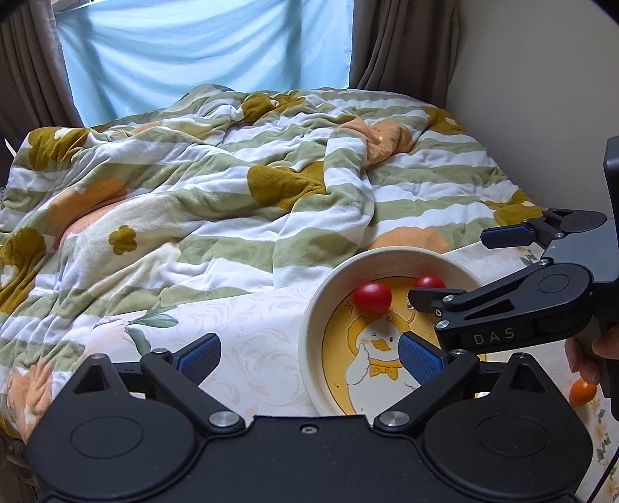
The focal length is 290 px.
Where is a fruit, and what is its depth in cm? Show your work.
Pixel: (372, 297)
Opposite edges: (352, 298), (391, 298)
Span in the image = 391 - 352 = 39 px
Real span: about 3.5 cm
Depth = focal length * real span / span in the image = 290 * 3.5 / 39 = 26.0 cm
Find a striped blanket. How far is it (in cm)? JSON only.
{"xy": [224, 192], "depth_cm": 57.7}
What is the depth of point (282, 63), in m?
1.06
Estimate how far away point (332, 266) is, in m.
0.47
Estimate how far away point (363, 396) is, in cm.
22.0
